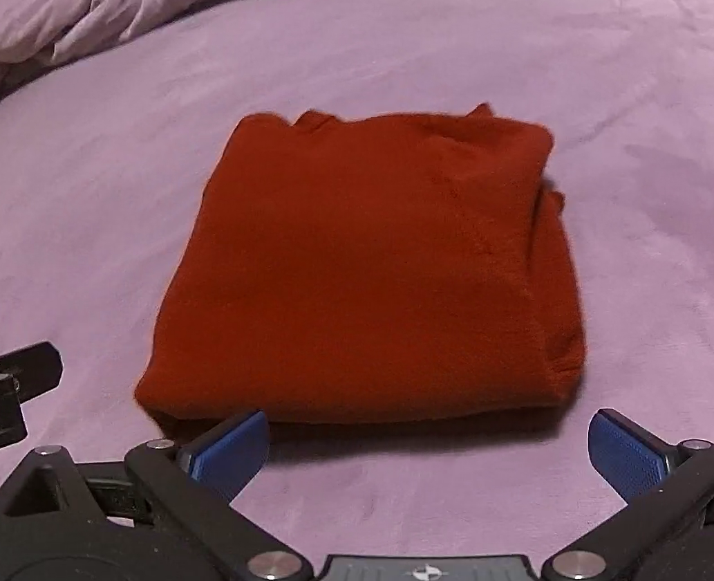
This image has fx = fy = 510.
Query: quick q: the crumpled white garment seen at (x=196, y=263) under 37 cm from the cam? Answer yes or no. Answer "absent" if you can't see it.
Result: absent
